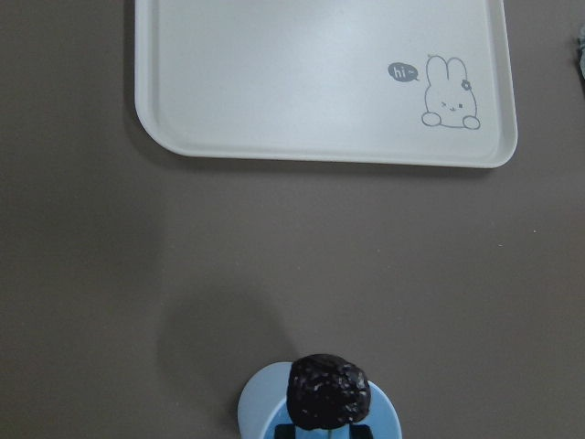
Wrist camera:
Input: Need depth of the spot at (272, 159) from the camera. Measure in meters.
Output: Somewhere near 0.295 meters.
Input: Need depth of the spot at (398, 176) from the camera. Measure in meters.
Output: Somewhere near 0.330 meters.
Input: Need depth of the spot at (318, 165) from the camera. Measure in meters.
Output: Somewhere near 0.307 meters.
